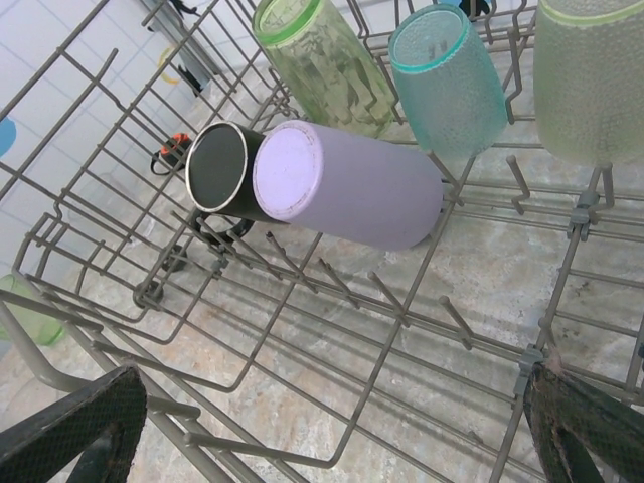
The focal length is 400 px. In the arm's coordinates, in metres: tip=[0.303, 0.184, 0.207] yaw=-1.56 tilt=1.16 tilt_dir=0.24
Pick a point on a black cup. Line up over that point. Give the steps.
Black cup: at (222, 153)
Going straight down, the gripper lands at: (492, 475)
Gap right in the picture ~ -0.138 m
Gap up in the picture ~ 0.231 m
Picture right, in the arm's axes = (cos(yaw), sin(yaw)) = (cos(-1.56), sin(-1.56)) = (0.011, -1.000)
Picture up, in the arm's axes = (-sin(yaw), cos(yaw)) = (1.000, 0.011)
Move = gap right * picture right + gap up * picture up = -0.138 * (0.011, -1.000) + 0.231 * (1.000, 0.011) = (0.229, 0.141) m
Target = tip + move = (0.303, 0.184) + (0.229, 0.141) = (0.532, 0.325) m
Distance to move = sqrt(0.229**2 + 0.141**2) = 0.269 m
Lined up before moving (within 0.02 m)? 0.269 >= 0.02, so no
